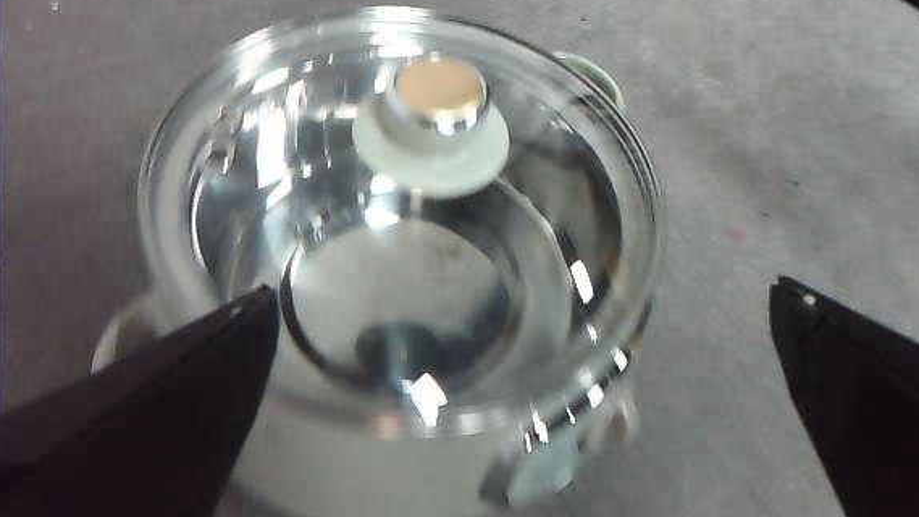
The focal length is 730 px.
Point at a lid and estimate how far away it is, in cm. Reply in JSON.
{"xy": [411, 230], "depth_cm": 45.8}
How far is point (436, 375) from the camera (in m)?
0.400
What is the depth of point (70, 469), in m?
0.080
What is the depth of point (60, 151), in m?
0.485
